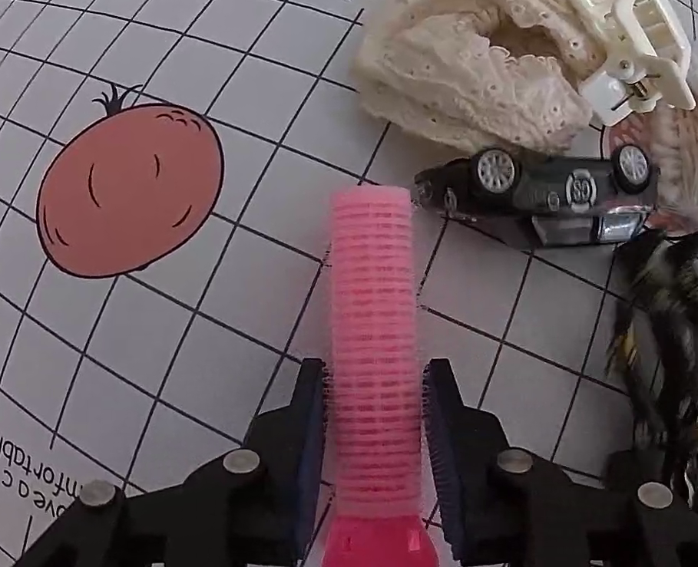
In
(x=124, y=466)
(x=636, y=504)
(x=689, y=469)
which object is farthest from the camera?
(x=124, y=466)

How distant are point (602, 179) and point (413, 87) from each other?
0.06m

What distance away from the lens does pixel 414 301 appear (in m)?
0.12

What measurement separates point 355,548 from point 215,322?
0.246 ft

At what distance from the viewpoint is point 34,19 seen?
0.521ft

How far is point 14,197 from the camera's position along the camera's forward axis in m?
0.14

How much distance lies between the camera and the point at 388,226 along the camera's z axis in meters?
0.12

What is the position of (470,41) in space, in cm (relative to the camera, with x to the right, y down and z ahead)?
(3.4, -6.9, 11.8)

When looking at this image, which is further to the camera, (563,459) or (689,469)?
(563,459)

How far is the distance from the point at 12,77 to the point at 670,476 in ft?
0.93

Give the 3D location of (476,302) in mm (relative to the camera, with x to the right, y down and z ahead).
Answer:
(38, 6, 139)

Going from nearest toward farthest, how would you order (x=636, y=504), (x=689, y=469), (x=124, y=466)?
1. (x=636, y=504)
2. (x=689, y=469)
3. (x=124, y=466)

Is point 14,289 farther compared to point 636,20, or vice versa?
point 14,289

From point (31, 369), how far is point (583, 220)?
17.7cm

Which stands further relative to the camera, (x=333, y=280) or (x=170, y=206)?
(x=170, y=206)

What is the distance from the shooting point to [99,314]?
0.14m

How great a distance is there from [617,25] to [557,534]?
13.2 cm

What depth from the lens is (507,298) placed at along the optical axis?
0.14 m

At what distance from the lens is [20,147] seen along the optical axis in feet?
0.48

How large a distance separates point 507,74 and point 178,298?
0.380ft

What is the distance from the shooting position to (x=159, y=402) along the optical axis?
0.13m

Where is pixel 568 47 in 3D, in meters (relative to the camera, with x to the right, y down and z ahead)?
(0.066, -0.071, 0.119)

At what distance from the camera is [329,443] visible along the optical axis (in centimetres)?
12.9
